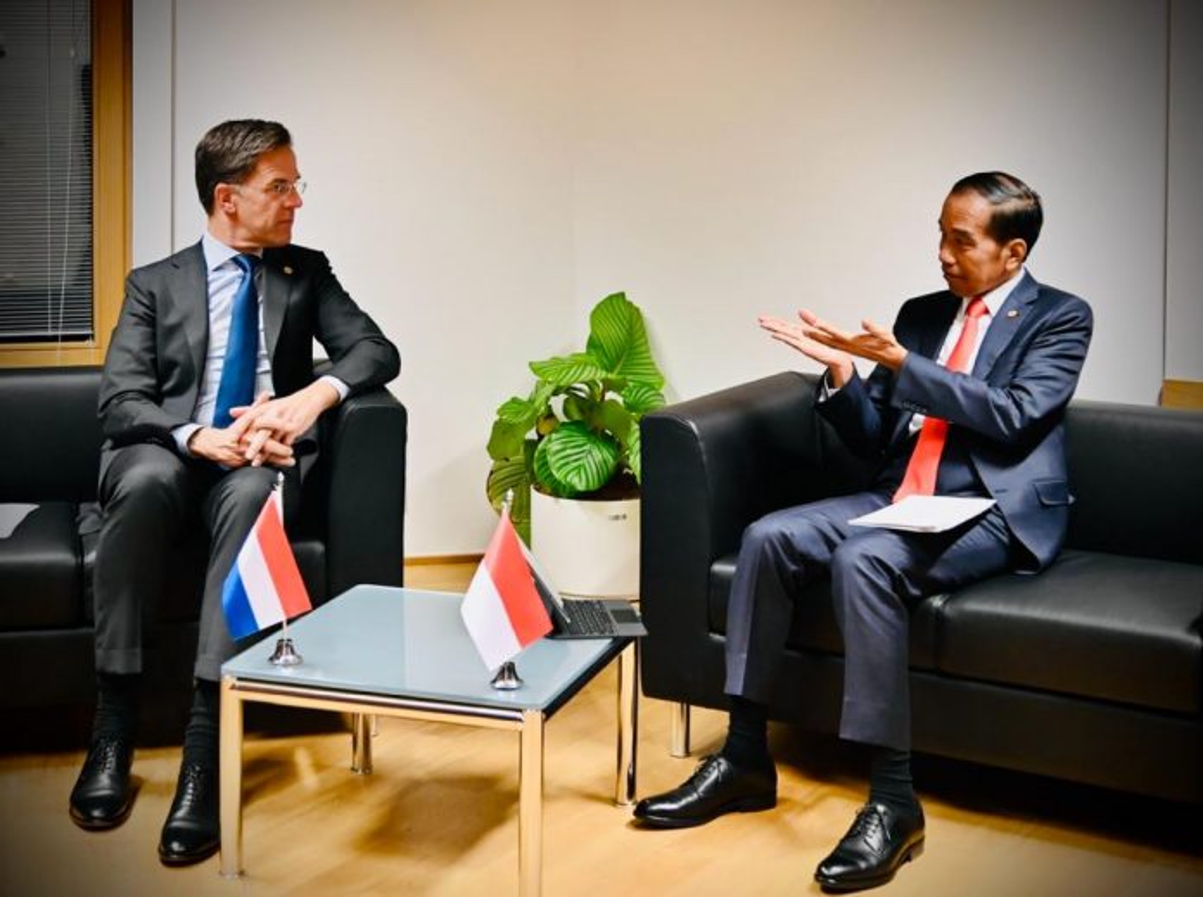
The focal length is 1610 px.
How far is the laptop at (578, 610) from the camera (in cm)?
318.6
